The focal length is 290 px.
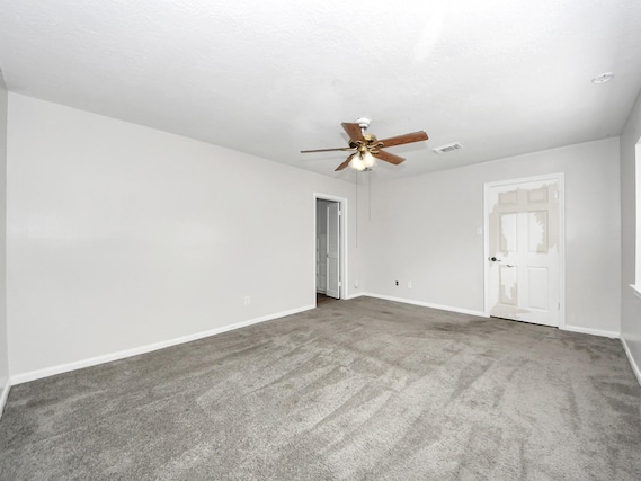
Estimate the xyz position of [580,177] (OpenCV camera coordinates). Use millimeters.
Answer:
(3350, -810, 3499)

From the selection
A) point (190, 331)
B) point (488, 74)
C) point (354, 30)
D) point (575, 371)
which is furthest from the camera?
point (190, 331)

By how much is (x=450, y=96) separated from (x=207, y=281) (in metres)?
3.37

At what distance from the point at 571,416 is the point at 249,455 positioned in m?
2.13

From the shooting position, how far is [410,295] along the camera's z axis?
537 cm

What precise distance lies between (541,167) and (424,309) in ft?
9.08

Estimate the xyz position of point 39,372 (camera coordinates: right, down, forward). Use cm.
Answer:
(-246, 116, 267)

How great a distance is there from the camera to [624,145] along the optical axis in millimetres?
2910

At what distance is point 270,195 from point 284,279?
1.35 metres

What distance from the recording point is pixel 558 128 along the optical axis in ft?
9.99

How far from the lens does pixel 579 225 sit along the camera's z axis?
11.5ft

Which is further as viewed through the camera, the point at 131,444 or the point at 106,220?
the point at 106,220

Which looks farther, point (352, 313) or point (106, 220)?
point (352, 313)

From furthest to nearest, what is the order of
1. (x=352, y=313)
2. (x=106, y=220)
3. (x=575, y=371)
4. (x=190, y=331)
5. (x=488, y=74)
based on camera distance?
1. (x=352, y=313)
2. (x=190, y=331)
3. (x=106, y=220)
4. (x=575, y=371)
5. (x=488, y=74)

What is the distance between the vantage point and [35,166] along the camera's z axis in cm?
267

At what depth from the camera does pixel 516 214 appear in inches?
160

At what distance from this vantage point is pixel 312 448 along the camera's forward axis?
1.68 m

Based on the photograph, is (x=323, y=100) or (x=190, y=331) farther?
(x=190, y=331)

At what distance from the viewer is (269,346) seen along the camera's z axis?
130 inches

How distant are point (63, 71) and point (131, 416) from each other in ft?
8.36

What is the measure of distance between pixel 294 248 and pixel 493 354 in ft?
10.1

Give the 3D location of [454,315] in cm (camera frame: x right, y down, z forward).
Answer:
(215, 120, 445)

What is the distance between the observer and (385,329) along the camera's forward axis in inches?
151
